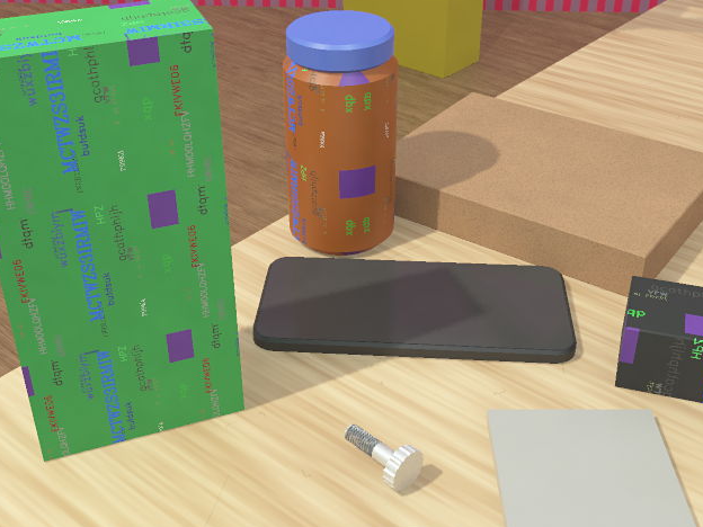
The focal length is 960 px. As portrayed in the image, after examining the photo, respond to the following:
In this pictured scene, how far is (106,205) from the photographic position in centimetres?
36.3

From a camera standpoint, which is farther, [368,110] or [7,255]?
[368,110]

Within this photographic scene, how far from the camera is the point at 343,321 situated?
0.487 metres

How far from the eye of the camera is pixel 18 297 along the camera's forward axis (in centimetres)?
37.0

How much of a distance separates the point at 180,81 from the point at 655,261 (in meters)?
0.289

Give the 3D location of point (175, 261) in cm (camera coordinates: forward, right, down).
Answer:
(38.8, -7.1, -0.1)

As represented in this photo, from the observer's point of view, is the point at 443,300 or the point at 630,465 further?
the point at 443,300

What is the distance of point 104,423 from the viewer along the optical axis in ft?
1.367

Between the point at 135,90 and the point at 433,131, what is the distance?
0.310m

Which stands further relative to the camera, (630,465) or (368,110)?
(368,110)

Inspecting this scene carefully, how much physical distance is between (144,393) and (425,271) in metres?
0.176

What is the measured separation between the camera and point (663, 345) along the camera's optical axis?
1.432ft

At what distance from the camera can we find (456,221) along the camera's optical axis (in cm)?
56.3

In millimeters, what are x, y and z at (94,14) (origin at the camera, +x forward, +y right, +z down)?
(355, -95, -92)

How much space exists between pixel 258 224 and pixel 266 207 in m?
0.063

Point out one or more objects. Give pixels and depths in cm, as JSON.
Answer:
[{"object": "box", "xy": [555, 189], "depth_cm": 55.9}, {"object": "tile", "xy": [586, 476], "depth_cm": 40.1}, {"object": "bolt", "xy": [396, 462], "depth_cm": 39.2}]

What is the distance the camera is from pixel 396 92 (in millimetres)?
516

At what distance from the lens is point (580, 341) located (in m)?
0.486
